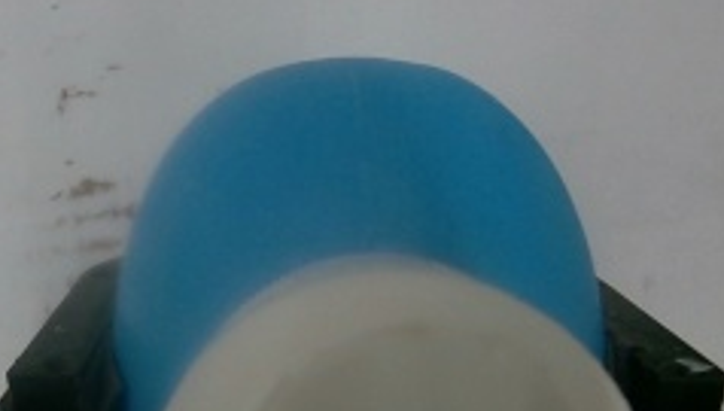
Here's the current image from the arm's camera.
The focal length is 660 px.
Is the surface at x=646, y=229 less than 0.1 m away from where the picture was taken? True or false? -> False
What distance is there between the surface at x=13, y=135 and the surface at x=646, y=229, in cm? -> About 23.3 cm
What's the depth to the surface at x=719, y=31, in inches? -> About 10.0 in
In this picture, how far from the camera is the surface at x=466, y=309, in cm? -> About 6.6 cm
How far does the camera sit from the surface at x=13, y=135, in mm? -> About 230 mm
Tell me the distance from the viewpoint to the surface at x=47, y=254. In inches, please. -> About 9.1 in
